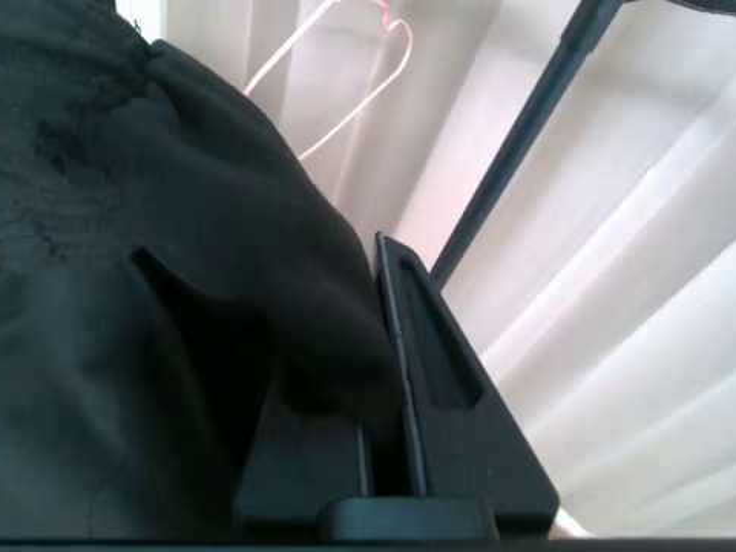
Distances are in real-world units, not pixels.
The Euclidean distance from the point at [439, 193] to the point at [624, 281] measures 297 millimeters.
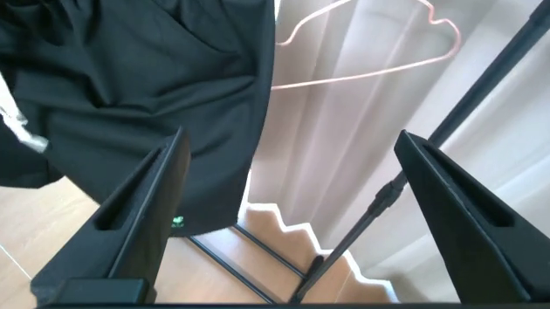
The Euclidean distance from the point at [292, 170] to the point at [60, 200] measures 993 millimeters.
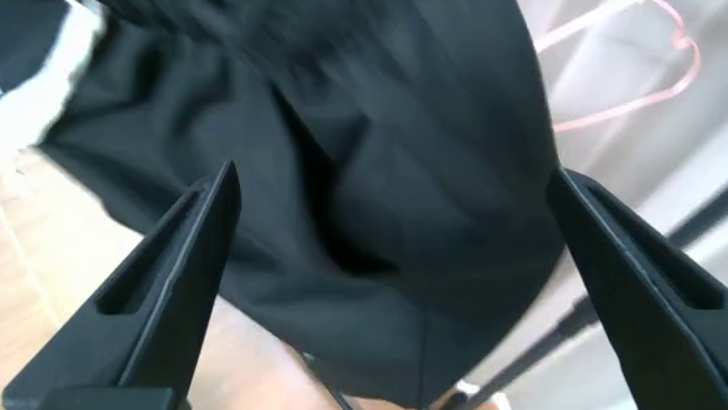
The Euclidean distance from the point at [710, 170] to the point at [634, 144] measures 98 millimeters.
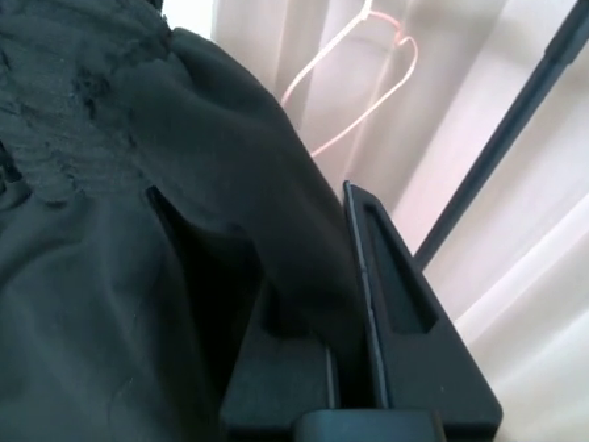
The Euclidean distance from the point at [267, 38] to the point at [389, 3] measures 191 millimeters.
